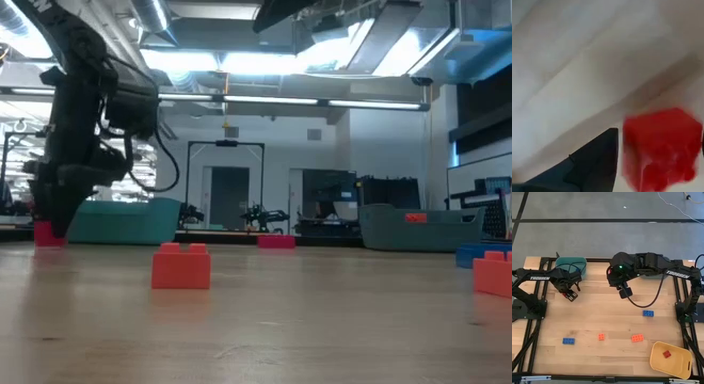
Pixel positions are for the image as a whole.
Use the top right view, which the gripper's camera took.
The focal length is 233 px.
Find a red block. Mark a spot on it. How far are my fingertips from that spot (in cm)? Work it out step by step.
Where the fingertips would meet: pixel (661, 141), depth ≈ 11.0 cm
Red block: pixel (662, 151), depth ≈ 9.9 cm
Forward = object depth − fingertip depth = 9.9 − 11.0 = -1.1 cm
Right of the fingertips ≈ 0.0 cm
Down from the fingertips ≈ 0.2 cm
Straight-line distance = √(forward² + right² + down²) = √((-1.1)² + 0.0² + 0.2²) = 1.1 cm
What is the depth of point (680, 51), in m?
0.111
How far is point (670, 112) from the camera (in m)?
0.118
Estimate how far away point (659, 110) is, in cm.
12.4
